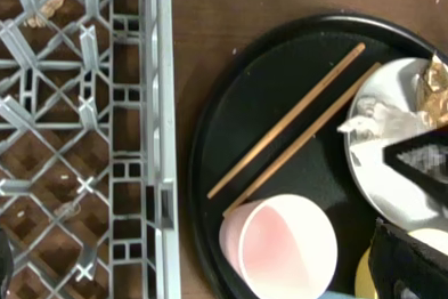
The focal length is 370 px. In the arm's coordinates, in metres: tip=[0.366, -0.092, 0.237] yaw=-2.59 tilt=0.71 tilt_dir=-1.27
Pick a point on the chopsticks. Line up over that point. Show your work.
Chopsticks: pixel (283, 124)
Going straight down, the gripper lands at: (136, 215)
Offset right in the picture ~ 0.143 m
Offset up in the picture ~ 0.088 m
Picture right, in the arm's axes = (cos(yaw), sin(yaw)) = (cos(-2.59), sin(-2.59)) = (-0.852, -0.524)
Picture up, in the arm's axes = (-sin(yaw), cos(yaw)) = (0.524, -0.852)
Move = offset right * picture right + offset up * picture up = 0.143 * (-0.852, -0.524) + 0.088 * (0.524, -0.852) = (-0.076, -0.150) m
New position = tip + move = (0.366, -0.092) + (-0.076, -0.150) = (0.290, -0.242) m
Length of the move = sqrt((-0.076)**2 + (-0.150)**2) = 0.168 m
Lined up before moving (within 0.02 m)? 0.168 >= 0.02, so no
